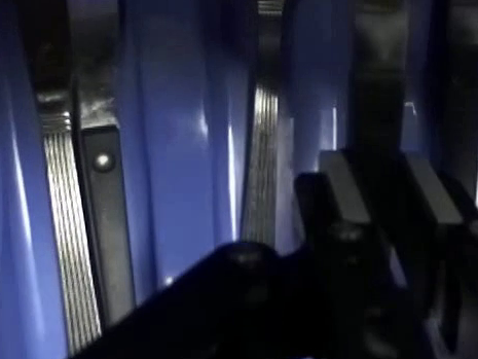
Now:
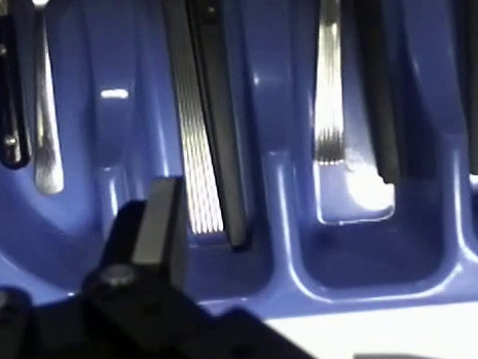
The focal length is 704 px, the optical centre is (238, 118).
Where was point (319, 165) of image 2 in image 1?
hidden
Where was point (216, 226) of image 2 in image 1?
out of view
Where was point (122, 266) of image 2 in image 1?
on the gripper
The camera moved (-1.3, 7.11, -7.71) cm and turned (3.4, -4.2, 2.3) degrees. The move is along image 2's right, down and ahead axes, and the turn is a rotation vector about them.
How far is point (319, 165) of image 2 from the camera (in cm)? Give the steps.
In image 1: hidden, so can't triangulate
Estimated depth ≈ 31.5 cm
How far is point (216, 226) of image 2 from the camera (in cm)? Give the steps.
In image 1: out of view, so can't triangulate
Estimated depth ≈ 31.9 cm
